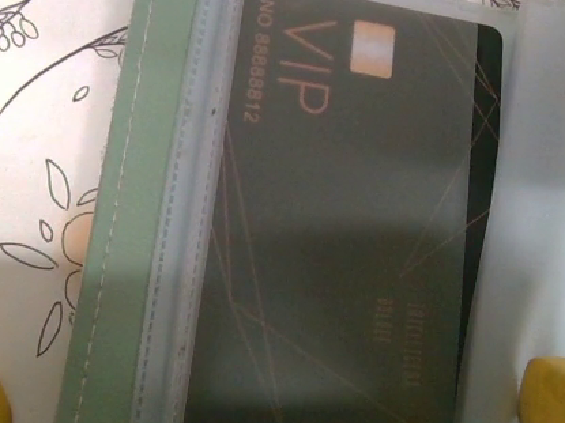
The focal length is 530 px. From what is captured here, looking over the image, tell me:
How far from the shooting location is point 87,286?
92 mm

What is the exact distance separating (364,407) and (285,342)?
0.058 feet

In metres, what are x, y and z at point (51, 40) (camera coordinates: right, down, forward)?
(-0.048, -0.035, 0.105)

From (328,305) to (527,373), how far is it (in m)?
0.04

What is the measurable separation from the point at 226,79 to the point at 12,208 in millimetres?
48

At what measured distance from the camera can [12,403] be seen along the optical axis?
0.09 metres

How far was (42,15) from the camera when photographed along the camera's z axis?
106 millimetres

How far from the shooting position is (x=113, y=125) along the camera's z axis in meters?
0.10

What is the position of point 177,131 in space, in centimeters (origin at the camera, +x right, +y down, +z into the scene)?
(-2.0, -1.5, 9.8)

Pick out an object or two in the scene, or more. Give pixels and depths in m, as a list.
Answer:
- grey-green card holder (102, 272): 0.093 m

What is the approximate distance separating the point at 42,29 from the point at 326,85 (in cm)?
6.0

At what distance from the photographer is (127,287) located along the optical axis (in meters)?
0.09

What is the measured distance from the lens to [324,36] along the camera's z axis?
0.339 ft

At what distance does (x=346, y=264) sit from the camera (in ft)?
0.32

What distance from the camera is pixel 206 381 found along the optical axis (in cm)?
9.0
